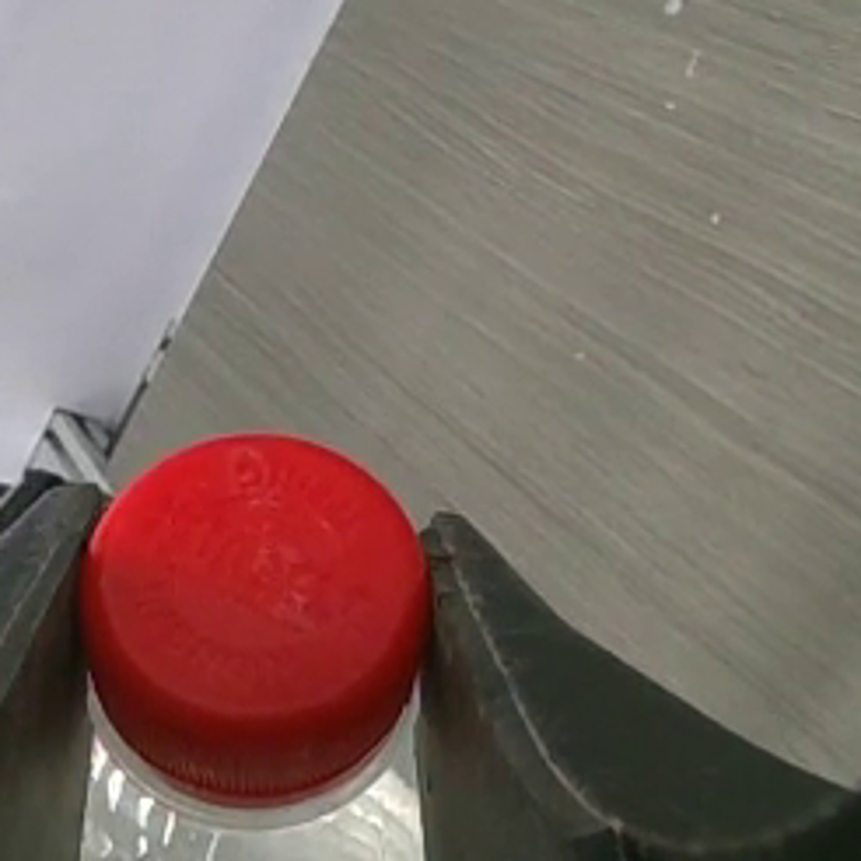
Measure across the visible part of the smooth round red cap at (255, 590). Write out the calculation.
Physical span ~ 3.3 cm
Endpoints: (255, 435), (255, 803)
Span in the image = 803 - 435 = 368 px
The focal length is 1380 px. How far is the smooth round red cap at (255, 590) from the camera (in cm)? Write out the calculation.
Depth = focal length * physical span / span in the image = 1380 * 3.3 / 368 = 12.4 cm
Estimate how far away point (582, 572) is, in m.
0.499
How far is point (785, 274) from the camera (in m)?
0.464
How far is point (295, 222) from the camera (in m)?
0.699
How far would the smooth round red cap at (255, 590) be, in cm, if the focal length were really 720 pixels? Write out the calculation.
Depth = focal length * physical span / span in the image = 720 * 3.3 / 368 = 6.5 cm
